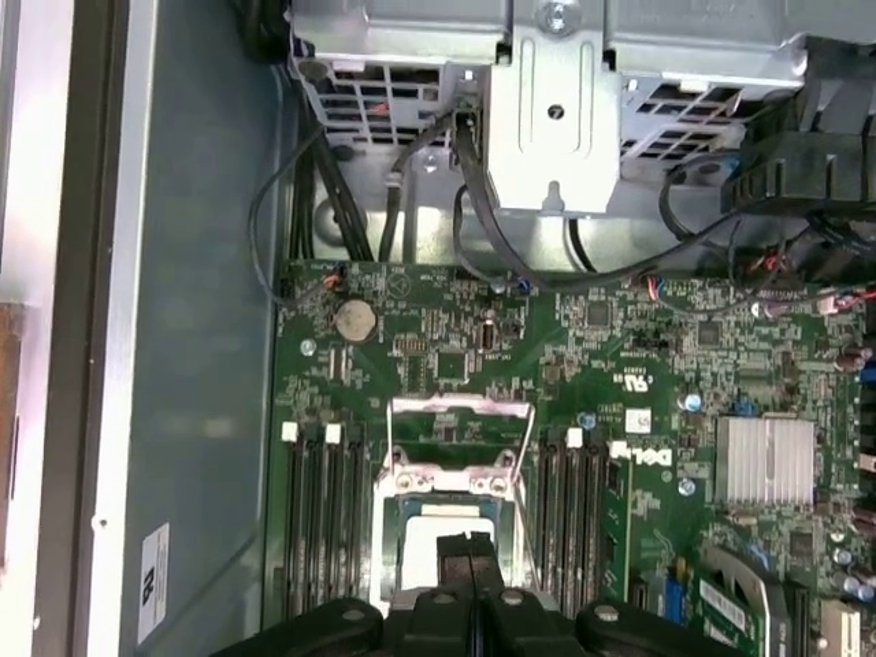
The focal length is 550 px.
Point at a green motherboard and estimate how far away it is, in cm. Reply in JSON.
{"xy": [674, 445], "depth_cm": 27.6}
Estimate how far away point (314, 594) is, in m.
0.266
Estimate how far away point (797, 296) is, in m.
0.280
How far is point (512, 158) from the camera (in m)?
0.195
